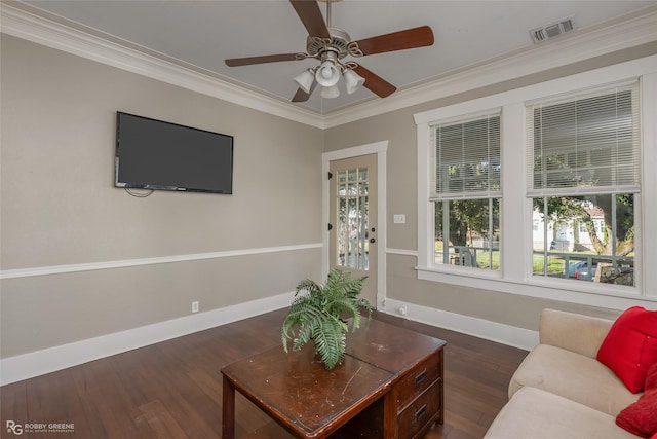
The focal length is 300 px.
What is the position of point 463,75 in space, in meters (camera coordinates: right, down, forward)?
(1.45, -1.55, 3.21)

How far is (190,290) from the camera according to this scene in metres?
3.27

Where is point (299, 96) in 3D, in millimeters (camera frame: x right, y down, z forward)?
(-254, -1069, 2586)

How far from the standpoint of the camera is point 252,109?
3.81 meters

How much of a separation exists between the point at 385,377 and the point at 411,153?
2.85m

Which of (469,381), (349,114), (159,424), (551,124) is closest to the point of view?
(159,424)

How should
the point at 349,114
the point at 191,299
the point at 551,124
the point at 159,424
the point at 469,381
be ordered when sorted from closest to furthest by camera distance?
the point at 159,424
the point at 469,381
the point at 551,124
the point at 191,299
the point at 349,114

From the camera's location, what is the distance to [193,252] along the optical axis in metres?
3.29

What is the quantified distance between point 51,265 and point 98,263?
0.30 meters

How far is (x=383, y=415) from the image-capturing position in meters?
1.43

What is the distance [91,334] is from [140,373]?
0.65 meters

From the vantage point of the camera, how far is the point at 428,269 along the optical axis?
11.5ft

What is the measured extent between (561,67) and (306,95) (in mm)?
2321

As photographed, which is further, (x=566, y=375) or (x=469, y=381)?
(x=469, y=381)

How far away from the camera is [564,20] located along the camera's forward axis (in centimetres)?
232

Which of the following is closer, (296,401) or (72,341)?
(296,401)

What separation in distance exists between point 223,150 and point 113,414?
8.47 feet

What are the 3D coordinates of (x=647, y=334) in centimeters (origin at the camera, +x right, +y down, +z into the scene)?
(159, 58, 149)

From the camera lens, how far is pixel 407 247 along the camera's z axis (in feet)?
12.2

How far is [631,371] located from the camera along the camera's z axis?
4.77 feet

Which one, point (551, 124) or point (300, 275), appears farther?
point (300, 275)

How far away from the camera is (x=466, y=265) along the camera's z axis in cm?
334

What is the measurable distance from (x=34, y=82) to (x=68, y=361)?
229 cm
